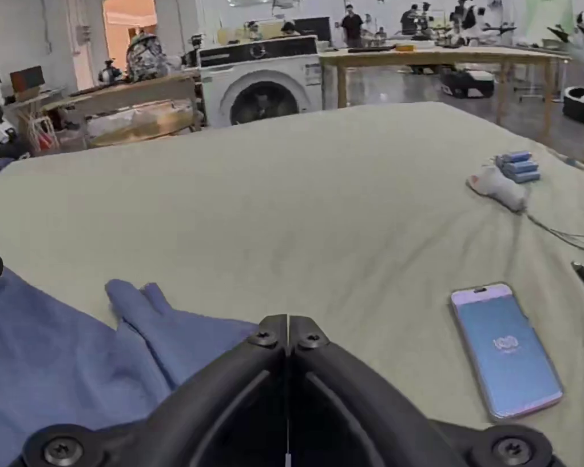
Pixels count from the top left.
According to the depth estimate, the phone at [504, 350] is 25.1 centimeters from the camera.
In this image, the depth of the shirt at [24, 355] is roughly 28.6 centimeters.
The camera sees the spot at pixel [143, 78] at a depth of 154.3 centimeters.
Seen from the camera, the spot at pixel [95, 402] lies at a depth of 25.4 centimeters.
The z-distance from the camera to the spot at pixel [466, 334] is 27.8 centimeters.
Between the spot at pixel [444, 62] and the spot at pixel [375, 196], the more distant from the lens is the spot at pixel [444, 62].
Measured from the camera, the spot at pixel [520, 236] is 38.4 centimeters away.
